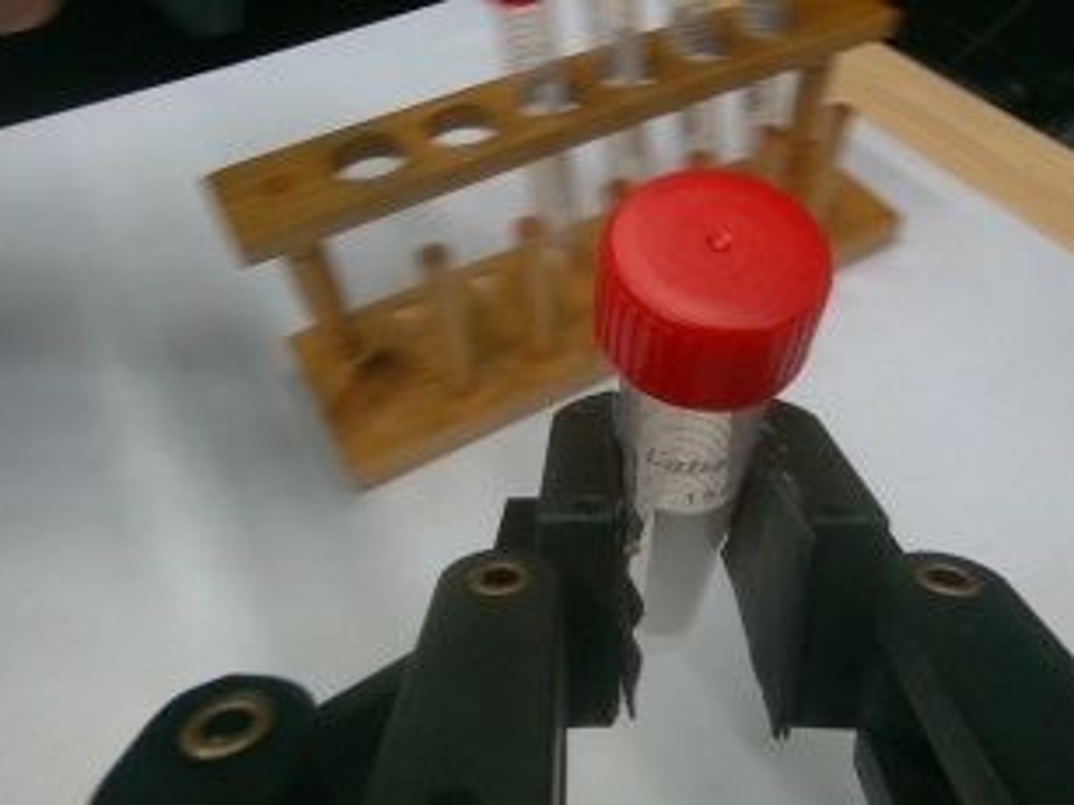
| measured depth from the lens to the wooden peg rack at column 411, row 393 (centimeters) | 26 |
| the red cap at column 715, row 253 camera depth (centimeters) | 5 |
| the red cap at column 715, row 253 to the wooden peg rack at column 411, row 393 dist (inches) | 8 |
